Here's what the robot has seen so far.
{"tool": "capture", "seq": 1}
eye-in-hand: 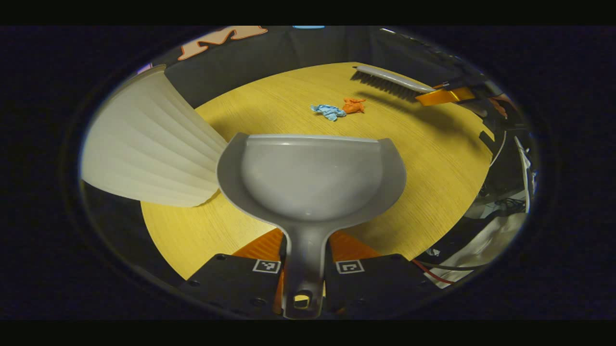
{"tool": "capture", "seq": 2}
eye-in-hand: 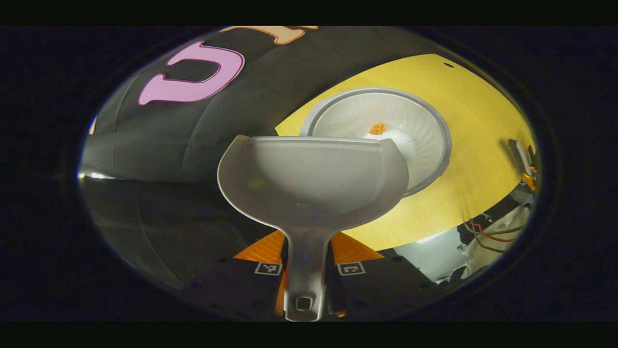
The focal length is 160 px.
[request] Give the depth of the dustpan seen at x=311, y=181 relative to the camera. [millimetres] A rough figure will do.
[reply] About 170 mm.
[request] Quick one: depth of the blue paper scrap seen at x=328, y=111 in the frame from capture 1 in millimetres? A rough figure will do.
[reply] Roughly 288 mm from the viewpoint.
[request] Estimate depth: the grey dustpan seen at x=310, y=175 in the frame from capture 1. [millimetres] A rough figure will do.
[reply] 181 mm from the camera.
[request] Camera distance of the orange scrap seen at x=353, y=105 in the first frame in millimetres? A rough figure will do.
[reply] About 281 mm.
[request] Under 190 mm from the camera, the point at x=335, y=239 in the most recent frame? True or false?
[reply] true
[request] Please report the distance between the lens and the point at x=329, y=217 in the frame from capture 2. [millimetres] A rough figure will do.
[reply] Maybe 153 mm.
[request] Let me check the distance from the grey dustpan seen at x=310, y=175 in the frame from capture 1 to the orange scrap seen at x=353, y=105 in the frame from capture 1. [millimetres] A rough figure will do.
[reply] I'd say 216 mm.
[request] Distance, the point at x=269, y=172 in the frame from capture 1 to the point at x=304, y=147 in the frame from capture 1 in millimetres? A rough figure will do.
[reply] About 58 mm, straight-line.
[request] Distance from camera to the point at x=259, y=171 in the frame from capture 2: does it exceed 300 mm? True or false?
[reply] false
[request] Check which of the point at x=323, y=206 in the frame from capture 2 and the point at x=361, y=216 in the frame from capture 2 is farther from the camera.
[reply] The point at x=323, y=206 in the frame from capture 2 is the more distant one.
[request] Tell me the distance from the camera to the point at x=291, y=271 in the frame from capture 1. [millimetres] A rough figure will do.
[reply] The depth is 92 mm.
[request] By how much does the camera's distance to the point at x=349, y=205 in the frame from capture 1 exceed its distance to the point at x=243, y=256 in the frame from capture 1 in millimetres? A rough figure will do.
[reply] The point at x=349, y=205 in the frame from capture 1 is 80 mm farther back.
